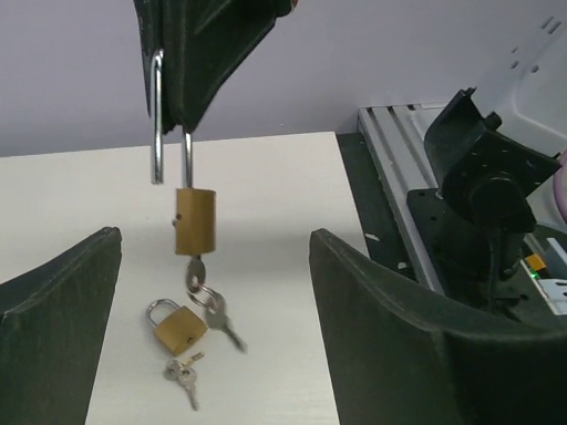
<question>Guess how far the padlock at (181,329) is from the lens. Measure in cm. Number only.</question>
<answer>36.3</answer>
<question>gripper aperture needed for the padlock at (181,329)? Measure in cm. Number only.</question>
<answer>3.6</answer>
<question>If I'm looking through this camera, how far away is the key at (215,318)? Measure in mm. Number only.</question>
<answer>379</answer>
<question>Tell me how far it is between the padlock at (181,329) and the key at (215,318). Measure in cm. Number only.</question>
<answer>3.3</answer>
